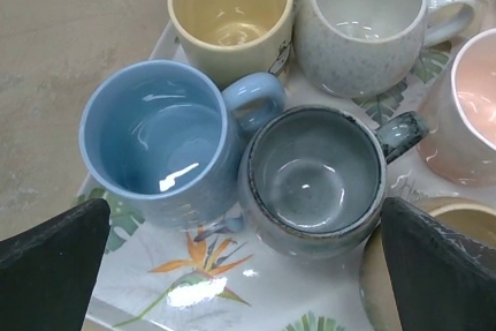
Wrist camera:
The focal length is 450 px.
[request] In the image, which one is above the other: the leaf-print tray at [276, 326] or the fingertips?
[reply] the fingertips
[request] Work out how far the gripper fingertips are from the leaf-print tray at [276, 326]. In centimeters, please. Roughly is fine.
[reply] 20
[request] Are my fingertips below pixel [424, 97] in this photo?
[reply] yes
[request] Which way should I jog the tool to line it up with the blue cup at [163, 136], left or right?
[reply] left
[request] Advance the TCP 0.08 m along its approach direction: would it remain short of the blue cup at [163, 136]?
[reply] yes
